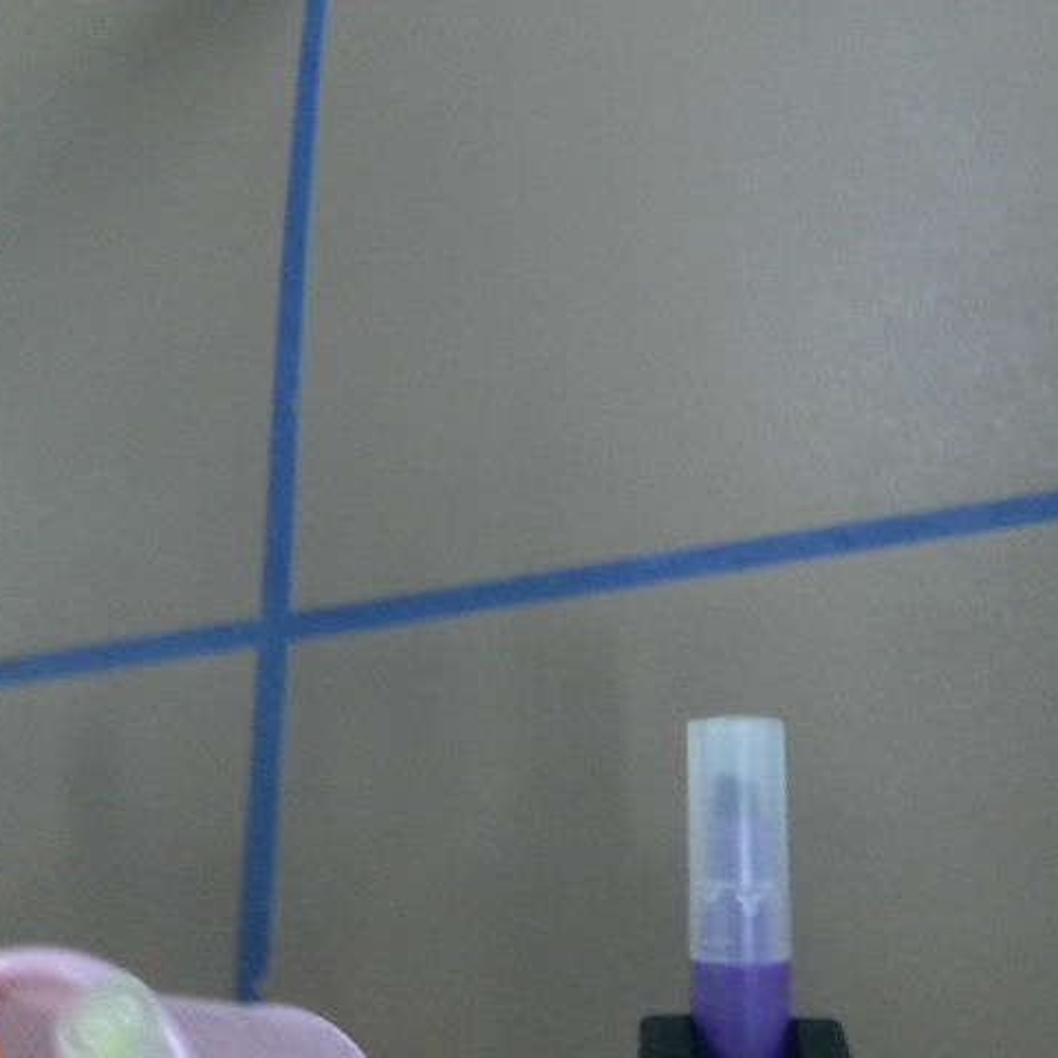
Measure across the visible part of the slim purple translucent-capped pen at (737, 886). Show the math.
Physical size ≈ 1.5 cm
Endpoints: (691, 887), (788, 886)
Size in pixels = √((788 - 691)² + (887 - 886)²) = 97 px
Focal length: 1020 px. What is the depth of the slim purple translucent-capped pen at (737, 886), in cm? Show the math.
Distance = focal length × physical size / size in pixels = 1020 × 1.5 / 97 = 15.8 cm
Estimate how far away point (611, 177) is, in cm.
39.8
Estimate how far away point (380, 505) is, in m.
0.345
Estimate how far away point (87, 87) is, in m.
0.472
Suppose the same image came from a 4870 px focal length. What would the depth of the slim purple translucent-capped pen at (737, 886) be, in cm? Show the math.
Distance = focal length × physical size / size in pixels = 4870 × 1.5 / 97 = 75.3 cm
